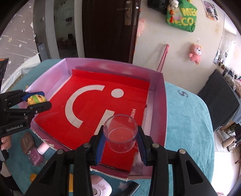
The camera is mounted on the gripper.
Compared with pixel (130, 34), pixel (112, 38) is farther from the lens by 12.8 cm.
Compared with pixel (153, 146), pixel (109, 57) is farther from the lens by 88.1 cm.
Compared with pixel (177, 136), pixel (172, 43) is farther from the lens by 58.1 cm.
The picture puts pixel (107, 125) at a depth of 11.3 cm.
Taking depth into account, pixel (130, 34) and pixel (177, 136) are 81.7 cm apart.
